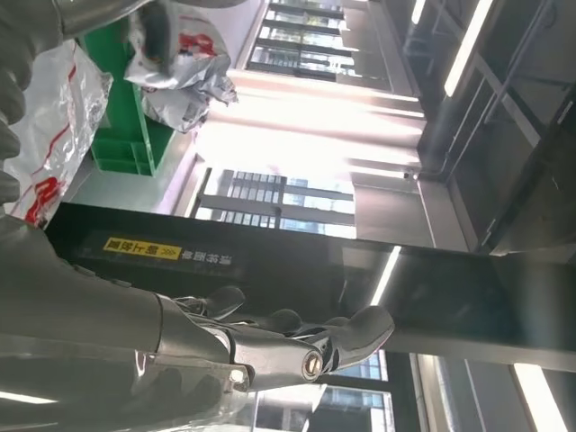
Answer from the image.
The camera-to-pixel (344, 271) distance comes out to 476 millimeters.
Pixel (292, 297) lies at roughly 440 millimeters from the camera.
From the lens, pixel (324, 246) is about 501 millimeters away.
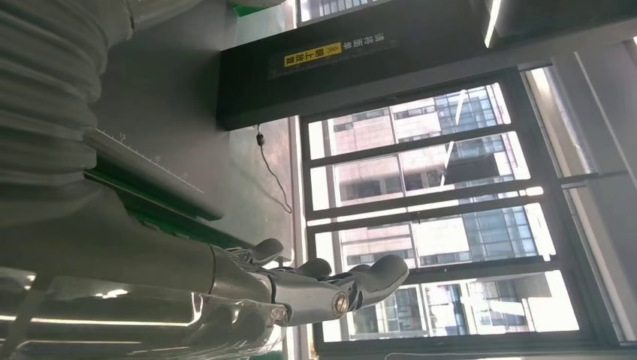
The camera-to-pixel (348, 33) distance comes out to 478 millimeters.
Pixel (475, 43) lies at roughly 420 millimeters from the camera.
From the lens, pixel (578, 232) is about 2054 millimeters away.
